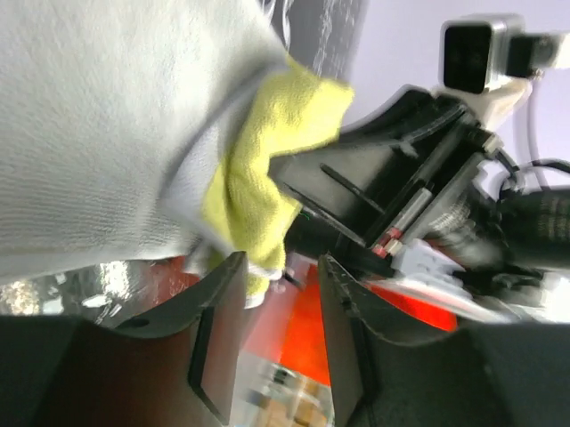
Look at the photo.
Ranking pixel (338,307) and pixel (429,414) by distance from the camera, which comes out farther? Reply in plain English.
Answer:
I'd go with pixel (338,307).
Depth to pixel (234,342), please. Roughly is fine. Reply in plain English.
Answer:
Its depth is about 11 cm.
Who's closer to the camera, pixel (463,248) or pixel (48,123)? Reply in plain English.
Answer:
Pixel (48,123) is in front.
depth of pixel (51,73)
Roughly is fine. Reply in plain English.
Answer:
It's 9 cm away.
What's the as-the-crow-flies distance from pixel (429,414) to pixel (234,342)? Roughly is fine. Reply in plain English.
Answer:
Around 8 cm, point to point.
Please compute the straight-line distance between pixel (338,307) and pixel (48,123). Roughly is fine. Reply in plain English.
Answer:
~9 cm
